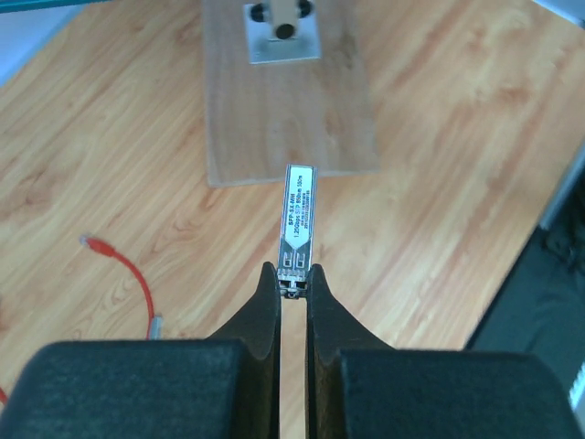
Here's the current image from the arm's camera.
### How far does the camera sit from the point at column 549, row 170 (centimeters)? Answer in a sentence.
The point at column 549, row 170 lies at roughly 47.5 cm from the camera.

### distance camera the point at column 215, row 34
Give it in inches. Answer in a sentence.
The estimated depth of the point at column 215, row 34 from the camera is 20.0 in.

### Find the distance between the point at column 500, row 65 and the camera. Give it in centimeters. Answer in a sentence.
Measured from the camera, the point at column 500, row 65 is 51.1 cm away.

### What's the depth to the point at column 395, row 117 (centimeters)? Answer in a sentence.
In this image, the depth of the point at column 395, row 117 is roughly 49.0 cm.

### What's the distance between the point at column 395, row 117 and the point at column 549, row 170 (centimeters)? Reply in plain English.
Straight-line distance, the point at column 395, row 117 to the point at column 549, row 170: 21.9 cm.

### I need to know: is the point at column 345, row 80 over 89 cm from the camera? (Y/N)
N

